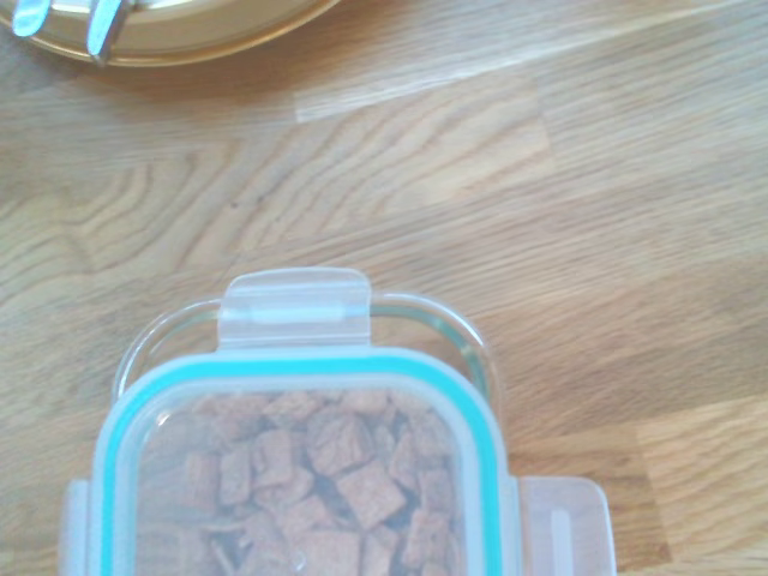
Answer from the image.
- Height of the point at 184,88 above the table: 0 cm
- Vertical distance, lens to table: 28 cm
